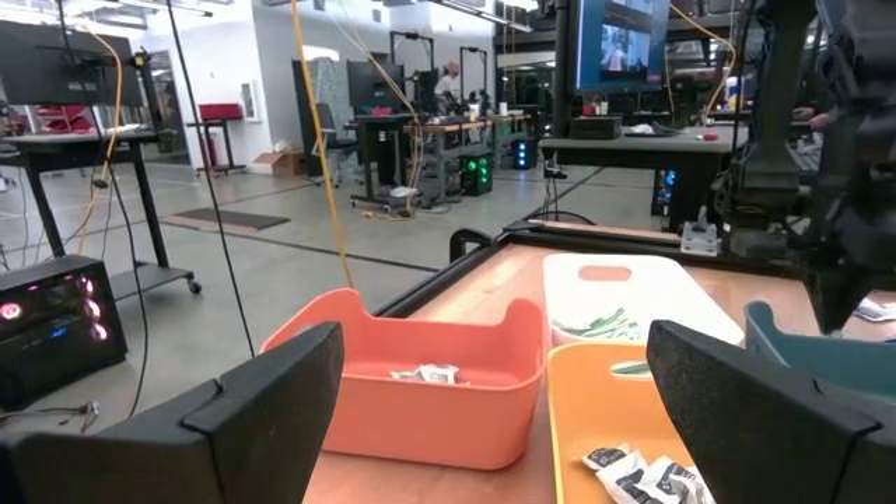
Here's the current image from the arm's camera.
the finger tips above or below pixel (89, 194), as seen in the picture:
below
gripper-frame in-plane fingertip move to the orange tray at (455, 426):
left by 0.8cm; down by 15.1cm
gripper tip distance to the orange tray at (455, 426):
20.9cm
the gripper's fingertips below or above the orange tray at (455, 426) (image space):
above
